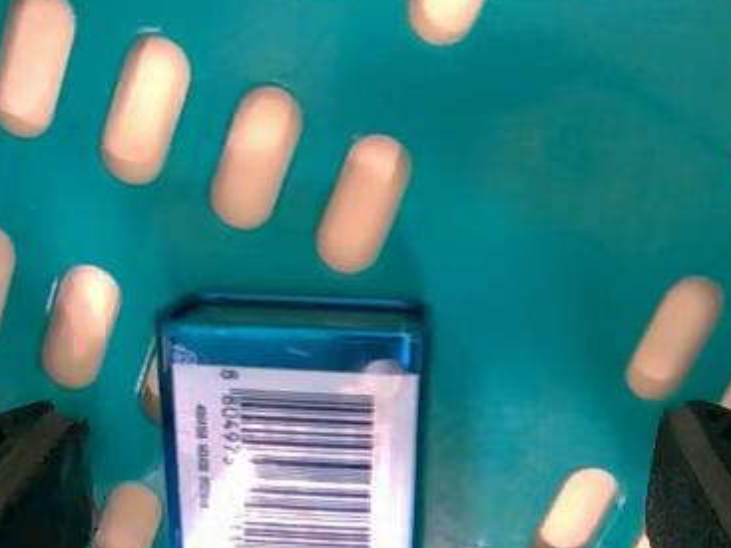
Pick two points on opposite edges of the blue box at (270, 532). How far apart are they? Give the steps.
Physical size ≈ 3.8 cm
Endpoints: (172, 532), (419, 532)
Size in pixels = 419 − 172 = 247 px
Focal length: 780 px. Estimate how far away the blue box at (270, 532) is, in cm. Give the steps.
Distance = focal length × physical size / size in pixels = 780 × 3.8 / 247 = 12.0 cm
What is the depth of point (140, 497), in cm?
14.1
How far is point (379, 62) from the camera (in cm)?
11.7
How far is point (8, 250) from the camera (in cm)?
12.5
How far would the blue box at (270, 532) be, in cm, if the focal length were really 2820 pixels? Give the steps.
Distance = focal length × physical size / size in pixels = 2820 × 3.8 / 247 = 43.4 cm
